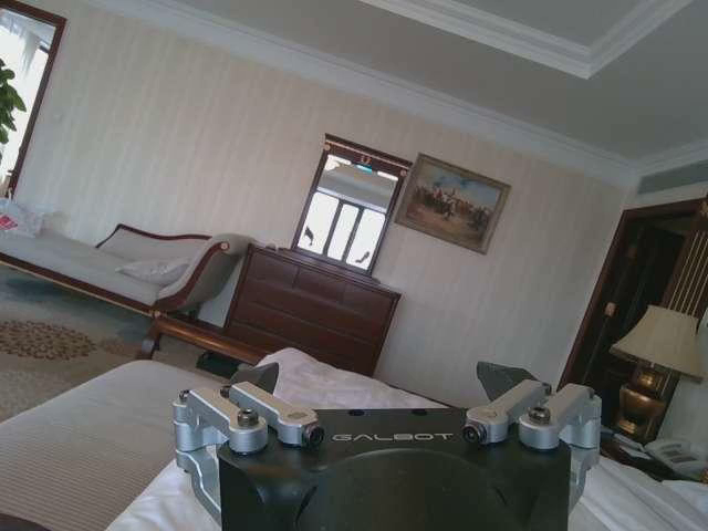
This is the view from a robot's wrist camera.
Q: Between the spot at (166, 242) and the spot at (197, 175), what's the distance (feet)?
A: 2.0
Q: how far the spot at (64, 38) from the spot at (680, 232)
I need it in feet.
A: 16.5
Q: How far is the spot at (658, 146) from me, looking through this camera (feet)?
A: 10.3
